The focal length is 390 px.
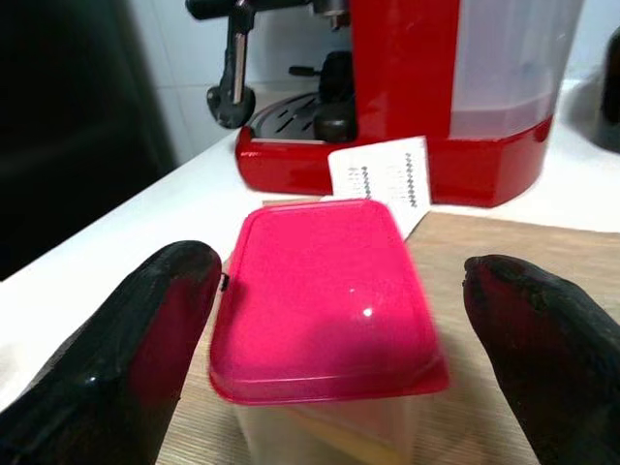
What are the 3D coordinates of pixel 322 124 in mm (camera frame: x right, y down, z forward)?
(9, -83, 309)

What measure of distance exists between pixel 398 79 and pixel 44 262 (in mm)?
280

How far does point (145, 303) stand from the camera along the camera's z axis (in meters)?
0.07

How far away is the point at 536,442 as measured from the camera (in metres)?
0.07

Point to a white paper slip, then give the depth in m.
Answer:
(381, 177), 0.282 m

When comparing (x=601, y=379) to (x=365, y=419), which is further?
(x=365, y=419)

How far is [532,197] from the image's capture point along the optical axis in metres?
0.29

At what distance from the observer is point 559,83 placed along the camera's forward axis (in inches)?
10.61

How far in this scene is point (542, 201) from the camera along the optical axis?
28.3cm

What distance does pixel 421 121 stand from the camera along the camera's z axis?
26.3 centimetres

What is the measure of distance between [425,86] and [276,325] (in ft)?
0.67

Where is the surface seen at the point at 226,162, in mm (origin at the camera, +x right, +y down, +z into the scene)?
(-89, -71, 413)

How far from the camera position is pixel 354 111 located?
1.001 feet

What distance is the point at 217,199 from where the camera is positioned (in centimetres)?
34.2

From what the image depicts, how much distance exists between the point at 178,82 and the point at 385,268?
0.56 meters

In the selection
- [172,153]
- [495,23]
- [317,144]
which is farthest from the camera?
[172,153]

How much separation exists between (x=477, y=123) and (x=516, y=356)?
0.685 ft

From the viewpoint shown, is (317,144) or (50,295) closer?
(50,295)
